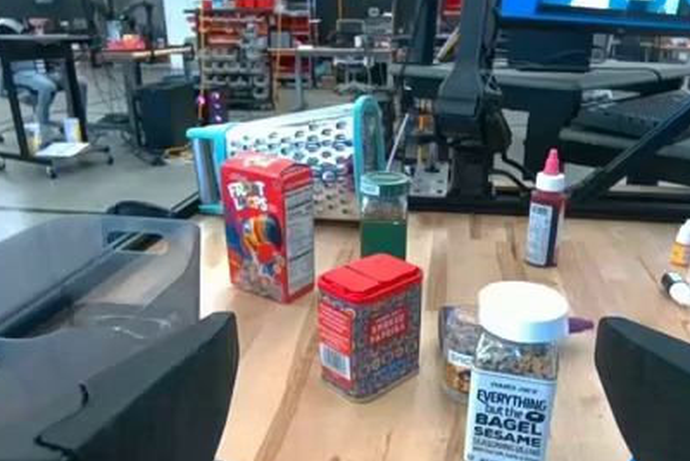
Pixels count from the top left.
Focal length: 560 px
For someone facing the lens head-on, which arm, left or right, would have to reach across their body to touch the seasoning jar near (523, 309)? right
To drag the seasoning jar away from the centre of the photo, which way should it be pulled, right or left? right
